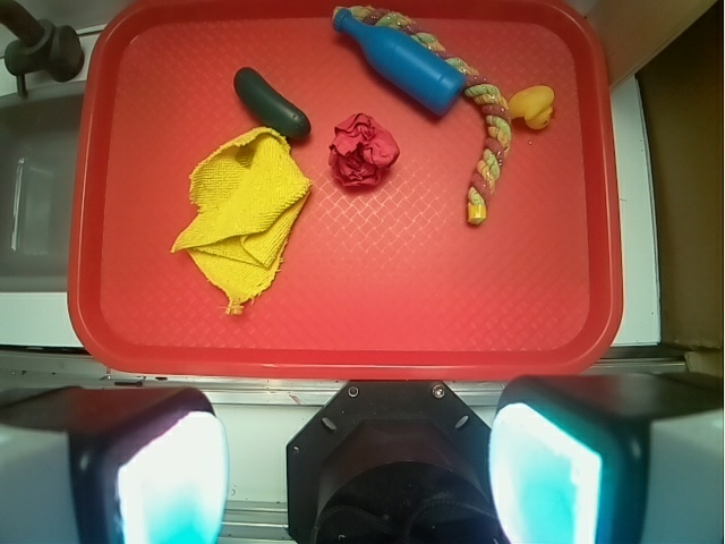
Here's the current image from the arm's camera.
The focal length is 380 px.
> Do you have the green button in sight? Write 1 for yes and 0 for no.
0
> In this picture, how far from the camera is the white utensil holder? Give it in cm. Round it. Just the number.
no white utensil holder in view
> How far off is the point at x=436, y=227 from whoever took this picture? Give it in cm. Round it. Just the number.
27
> The point at x=488, y=339 is how far from the duck near x=532, y=107? Give it in cm. Round it. Just the number.
17
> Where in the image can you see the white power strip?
not in this picture
